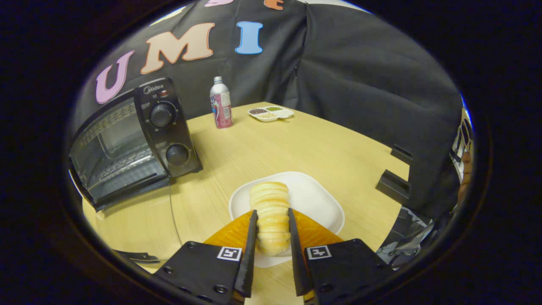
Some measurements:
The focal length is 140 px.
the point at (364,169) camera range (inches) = 9.7
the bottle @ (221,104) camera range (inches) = 15.7
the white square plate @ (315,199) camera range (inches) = 7.2
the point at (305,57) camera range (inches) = 26.6
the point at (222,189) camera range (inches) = 8.4
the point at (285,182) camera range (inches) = 8.4
